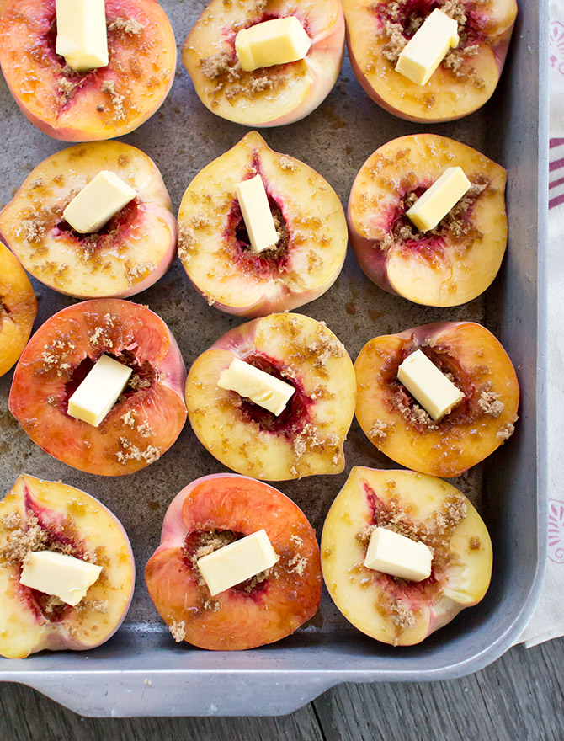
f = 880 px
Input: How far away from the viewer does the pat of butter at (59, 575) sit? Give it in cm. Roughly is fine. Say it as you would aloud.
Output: Thirty-five centimetres
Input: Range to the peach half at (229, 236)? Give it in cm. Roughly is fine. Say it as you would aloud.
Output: Thirty-eight centimetres
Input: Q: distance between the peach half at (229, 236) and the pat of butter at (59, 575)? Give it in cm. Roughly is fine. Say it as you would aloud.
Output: Sixteen centimetres
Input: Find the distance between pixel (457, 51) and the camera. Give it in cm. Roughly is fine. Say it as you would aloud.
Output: Thirty-nine centimetres
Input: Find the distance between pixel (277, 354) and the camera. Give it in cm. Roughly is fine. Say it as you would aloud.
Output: Thirty-seven centimetres
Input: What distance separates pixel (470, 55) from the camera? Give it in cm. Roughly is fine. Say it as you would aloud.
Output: Thirty-nine centimetres
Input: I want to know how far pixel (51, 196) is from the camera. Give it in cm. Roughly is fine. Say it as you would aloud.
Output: Thirty-eight centimetres
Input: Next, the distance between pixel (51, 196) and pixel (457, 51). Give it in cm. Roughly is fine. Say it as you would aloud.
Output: Nineteen centimetres
